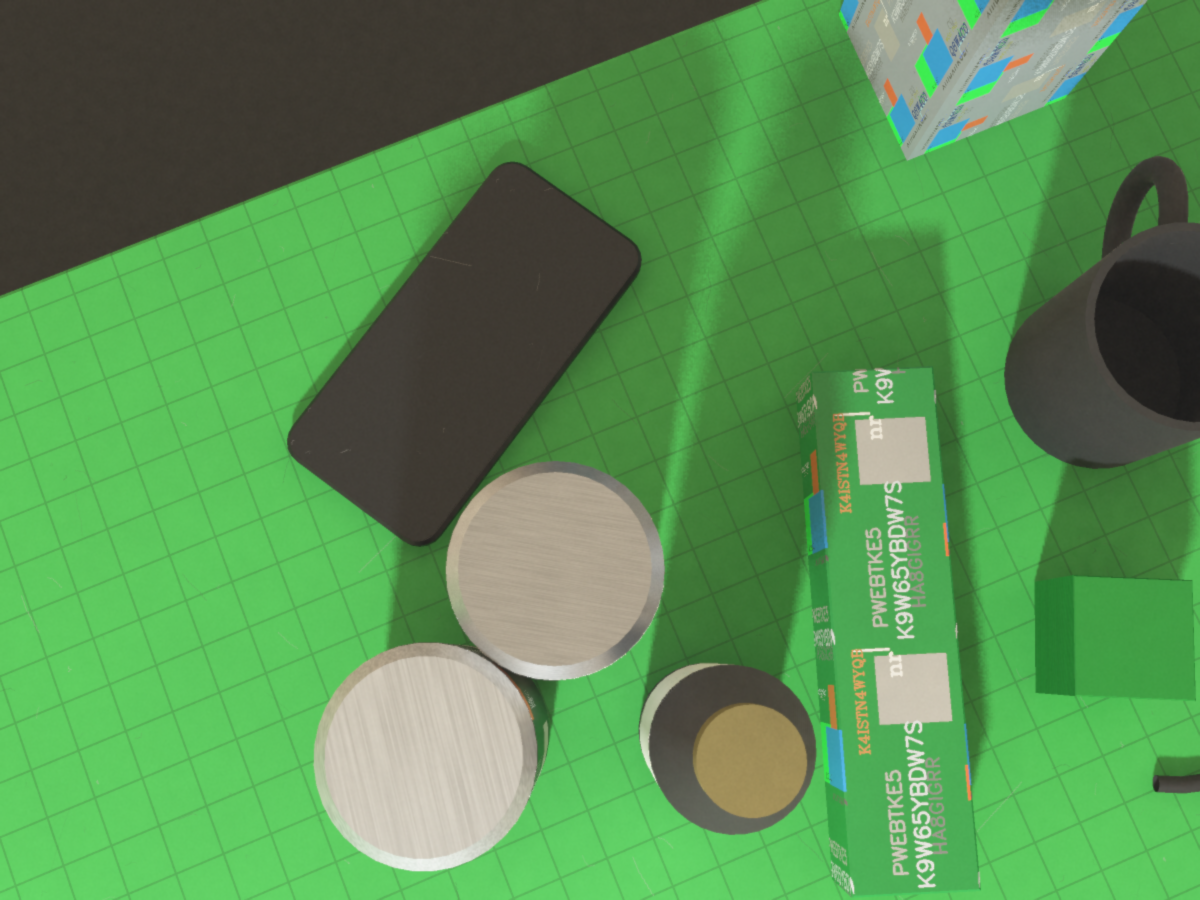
**Question:** Which has more distance from the camera: the mug near (x=1129, y=334) or the can near (x=555, y=570)?
A. the mug B. the can
**Answer:** A. the mug

**Question:** What is the depth value of the bottle near (x=728, y=746)?
A. 91.9 centimeters B. 57.2 centimeters C. 147.6 centimeters D. 35.6 centimeters
**Answer:** D. 35.6 centimeters

**Question:** What's the camera's distance to the box near (x=886, y=634)?
A. 251.7 centimeters B. 47.2 centimeters C. 82.5 centimeters D. 144.1 centimeters
**Answer:** B. 47.2 centimeters

**Question:** Report the depth value at the spot at (x=310, y=888).
A. 49.5 centimeters B. 83.5 centimeters
**Answer:** A. 49.5 centimeters

**Question:** Find the distance between the spot at (x=201, y=233) and the camera.
A. 114.4 centimeters B. 522.7 centimeters C. 53.5 centimeters D. 244.5 centimeters
**Answer:** C. 53.5 centimeters

**Question:** Please tell me the depth of the spot at (x=628, y=639) as seen from the camera.
A. 77.0 centimeters B. 39.1 centimeters C. 19.9 centimeters D. 151.7 centimeters
**Answer:** B. 39.1 centimeters

**Question:** What's the range from the camera to the spot at (x=638, y=648)?
A. 51.0 centimeters B. 35.6 centimeters
**Answer:** A. 51.0 centimeters

**Question:** How far is the spot at (x=351, y=107) from where the picture was taken?
A. 239.7 centimeters B. 97.3 centimeters C. 152.7 centimeters D. 376.2 centimeters
**Answer:** C. 152.7 centimeters

